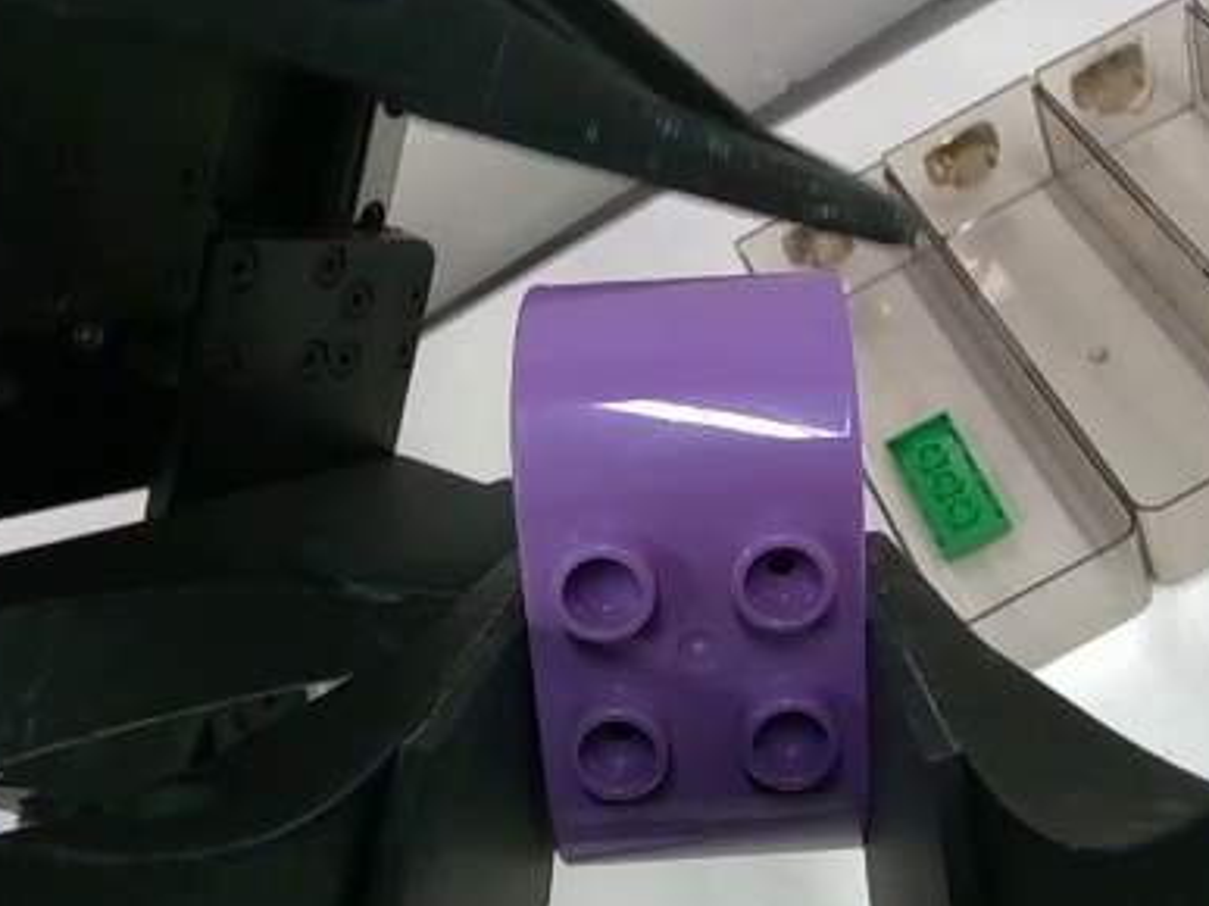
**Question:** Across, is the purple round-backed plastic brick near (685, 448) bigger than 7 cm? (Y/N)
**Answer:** N.

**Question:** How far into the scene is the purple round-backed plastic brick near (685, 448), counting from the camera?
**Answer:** 11.3 cm.

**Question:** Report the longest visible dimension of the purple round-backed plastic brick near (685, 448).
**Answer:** 5.5 cm.

